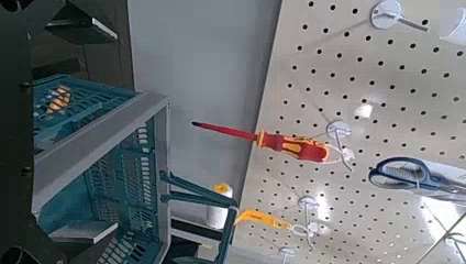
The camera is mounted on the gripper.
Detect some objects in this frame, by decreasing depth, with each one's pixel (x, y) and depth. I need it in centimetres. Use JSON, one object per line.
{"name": "white pegboard hook", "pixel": [285, 251], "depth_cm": 57.5}
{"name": "white pegboard hook", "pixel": [307, 202], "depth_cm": 48.6}
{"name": "yellow utility knife", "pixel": [248, 215], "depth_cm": 44.4}
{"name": "white pegboard hook", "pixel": [336, 130], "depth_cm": 39.7}
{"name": "teal plastic basket", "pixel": [119, 187], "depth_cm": 38.9}
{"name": "red yellow screwdriver", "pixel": [302, 147], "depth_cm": 33.3}
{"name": "blue handled scissors", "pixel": [415, 174], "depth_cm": 31.3}
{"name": "white pegboard hook", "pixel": [387, 13], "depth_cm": 30.5}

